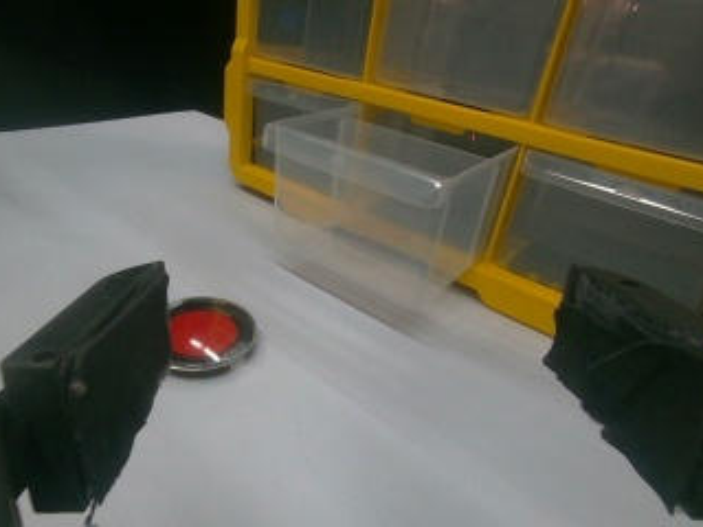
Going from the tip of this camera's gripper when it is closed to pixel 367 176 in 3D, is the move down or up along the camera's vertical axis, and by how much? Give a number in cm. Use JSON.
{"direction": "up", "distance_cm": 5.1}

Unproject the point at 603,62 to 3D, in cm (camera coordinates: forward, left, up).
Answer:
(26.1, -13.2, 10.6)

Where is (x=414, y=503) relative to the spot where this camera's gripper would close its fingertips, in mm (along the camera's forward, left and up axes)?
(80, -25, -90)

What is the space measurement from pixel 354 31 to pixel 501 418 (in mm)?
272

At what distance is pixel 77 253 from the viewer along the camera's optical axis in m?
0.317

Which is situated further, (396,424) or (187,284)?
(187,284)

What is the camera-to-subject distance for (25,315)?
0.255 meters

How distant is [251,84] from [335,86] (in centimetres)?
9.0

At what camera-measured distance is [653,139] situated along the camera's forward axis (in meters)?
0.259

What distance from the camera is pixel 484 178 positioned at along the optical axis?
26.7 centimetres

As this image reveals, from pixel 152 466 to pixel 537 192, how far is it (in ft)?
0.839

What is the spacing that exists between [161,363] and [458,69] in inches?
11.20

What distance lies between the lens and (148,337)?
76 mm

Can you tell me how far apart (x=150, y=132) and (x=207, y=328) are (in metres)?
0.413

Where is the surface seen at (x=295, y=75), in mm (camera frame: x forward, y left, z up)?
(376, 45, 149)

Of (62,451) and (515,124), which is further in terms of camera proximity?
(515,124)

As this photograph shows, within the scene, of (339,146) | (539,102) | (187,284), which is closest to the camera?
(339,146)

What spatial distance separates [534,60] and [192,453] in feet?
0.898

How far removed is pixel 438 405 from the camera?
9.60 inches

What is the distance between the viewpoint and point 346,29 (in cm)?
34.5

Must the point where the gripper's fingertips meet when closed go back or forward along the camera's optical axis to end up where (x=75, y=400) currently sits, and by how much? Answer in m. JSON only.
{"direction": "back", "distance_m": 0.055}

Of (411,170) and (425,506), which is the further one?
(411,170)

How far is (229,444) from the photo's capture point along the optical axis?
8.00 inches

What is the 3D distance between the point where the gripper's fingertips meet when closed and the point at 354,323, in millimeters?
183

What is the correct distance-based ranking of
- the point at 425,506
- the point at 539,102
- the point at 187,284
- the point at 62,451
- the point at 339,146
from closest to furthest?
the point at 62,451 → the point at 425,506 → the point at 339,146 → the point at 539,102 → the point at 187,284

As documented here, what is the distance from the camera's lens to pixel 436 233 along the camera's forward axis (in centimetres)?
24.6

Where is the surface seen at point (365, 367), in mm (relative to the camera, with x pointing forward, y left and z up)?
(261, -7, -57)
